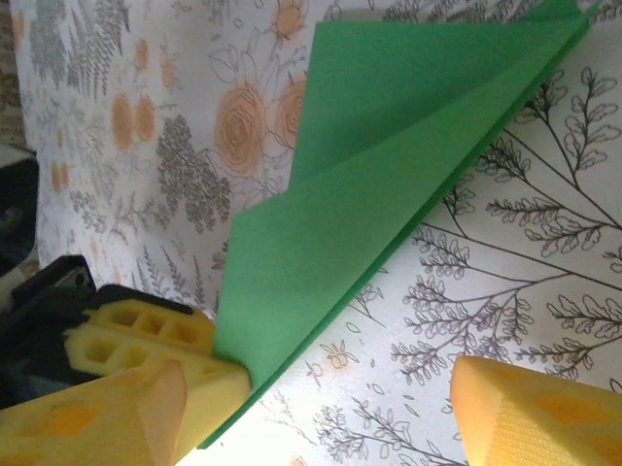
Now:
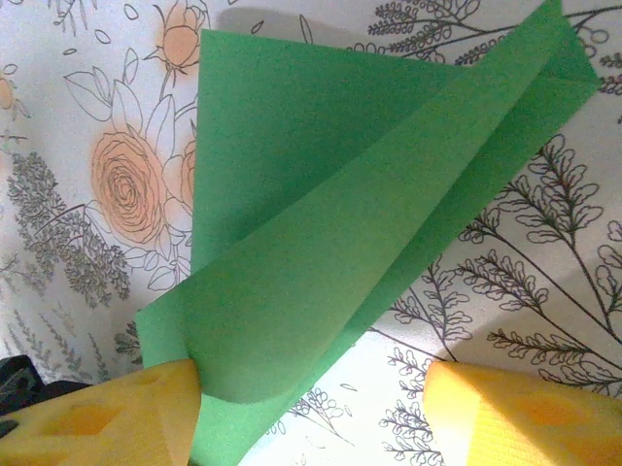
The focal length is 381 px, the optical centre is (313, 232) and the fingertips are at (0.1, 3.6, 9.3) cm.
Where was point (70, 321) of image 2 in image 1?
[182, 248]
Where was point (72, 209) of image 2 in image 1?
[198, 154]
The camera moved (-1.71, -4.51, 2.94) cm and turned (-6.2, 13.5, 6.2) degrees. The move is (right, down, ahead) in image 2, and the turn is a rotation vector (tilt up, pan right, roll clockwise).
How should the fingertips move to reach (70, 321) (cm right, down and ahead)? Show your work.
In image 1: (182, 248)
Lens distortion: small
Without the rotation = (182, 248) rotated by (6.2, -13.5, -6.2) degrees = (71, 227)
Disparity in y = 227 - 321 = -94 px
Pixels from centre = 227 - 232 = -5 px
Depth = (focal length * move down - pixels from centre * move ahead) / disparity = (381 * (-4.51) - (-5) * 2.94) / (-94) = (-1718.31 - (-14.7)) / (-94) = -1703.61 / (-94) = 18.1 cm
Right of the camera ~ -11.7 cm
Down from the camera ~ 4.3 cm
From the fingertips = (right, down, depth) - fingertips = (-11.7, 4.3, 18.1) - (0.1, 3.6, 9.3) = (-11.8, 0.7, 8.8) cm
Is that point where the fingertips would close? no
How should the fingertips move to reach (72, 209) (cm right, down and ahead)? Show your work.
In image 1: (198, 154)
Lens distortion: small
Without the rotation = (198, 154) rotated by (6.2, -13.5, -6.2) degrees = (73, 118)
Disparity in y = 118 - 209 = -91 px
Pixels from centre = 118 - 232 = -114 px
Depth = (focal length * move down - pixels from centre * move ahead) / disparity = (381 * (-4.51) - (-114) * 2.94) / (-91) = (-1718.31 - (-335.16)) / (-91) = -1383.15 / (-91) = 15.2 cm
Right of the camera ~ -9.8 cm
Down from the camera ~ -0.9 cm
From the fingertips = (right, down, depth) - fingertips = (-9.8, -0.9, 15.2) - (0.1, 3.6, 9.3) = (-9.9, -4.5, 5.9) cm
Is that point where the fingertips would close? no
